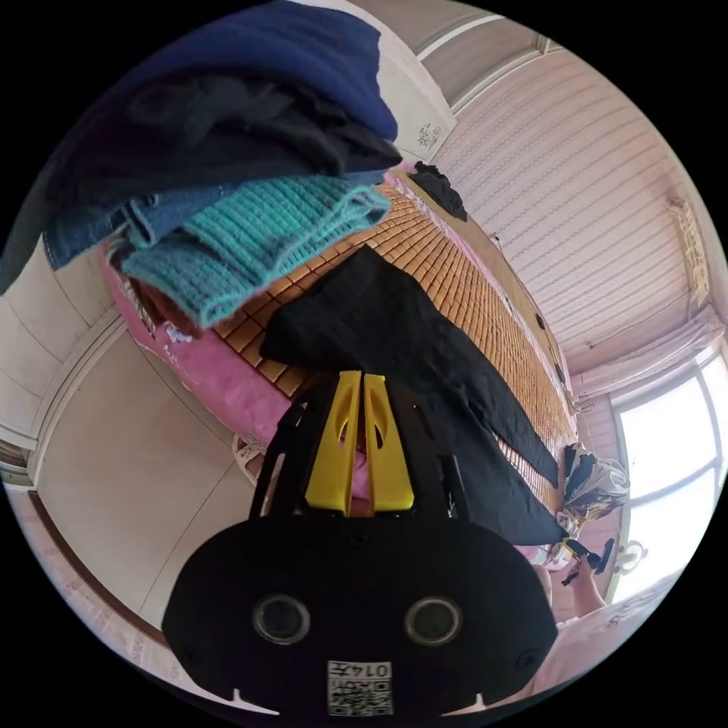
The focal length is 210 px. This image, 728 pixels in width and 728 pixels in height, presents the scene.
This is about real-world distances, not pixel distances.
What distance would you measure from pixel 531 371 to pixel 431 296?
0.62 m

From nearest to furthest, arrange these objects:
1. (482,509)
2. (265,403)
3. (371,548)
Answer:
(371,548) < (265,403) < (482,509)

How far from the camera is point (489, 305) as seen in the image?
2.218ft

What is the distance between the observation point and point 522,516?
0.39 meters

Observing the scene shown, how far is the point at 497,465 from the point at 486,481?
0.179ft

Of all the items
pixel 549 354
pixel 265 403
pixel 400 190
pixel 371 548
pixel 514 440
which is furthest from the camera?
pixel 549 354

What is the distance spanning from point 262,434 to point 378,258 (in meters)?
0.37

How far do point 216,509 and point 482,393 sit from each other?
2.417 ft

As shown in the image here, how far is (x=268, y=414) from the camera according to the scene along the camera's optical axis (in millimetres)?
224

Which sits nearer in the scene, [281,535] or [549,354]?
[281,535]

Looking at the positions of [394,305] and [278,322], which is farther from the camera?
[394,305]

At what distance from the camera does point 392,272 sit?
0.39 meters

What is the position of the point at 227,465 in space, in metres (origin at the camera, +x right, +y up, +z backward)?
(-0.390, -0.256, -0.486)

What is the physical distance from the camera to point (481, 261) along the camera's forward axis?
0.89 meters

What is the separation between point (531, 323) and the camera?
3.493 feet

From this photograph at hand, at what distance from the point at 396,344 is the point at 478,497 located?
31.1 centimetres

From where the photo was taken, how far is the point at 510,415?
18.67 inches

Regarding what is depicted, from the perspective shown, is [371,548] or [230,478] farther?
[230,478]

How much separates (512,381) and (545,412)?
36.7cm

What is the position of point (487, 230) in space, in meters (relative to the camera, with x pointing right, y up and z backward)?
(1.005, 1.188, -1.380)

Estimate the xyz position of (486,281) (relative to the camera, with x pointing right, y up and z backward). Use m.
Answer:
(0.505, 0.389, -0.778)

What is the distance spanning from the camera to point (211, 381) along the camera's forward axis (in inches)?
8.63

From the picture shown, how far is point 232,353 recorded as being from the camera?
21.3 cm
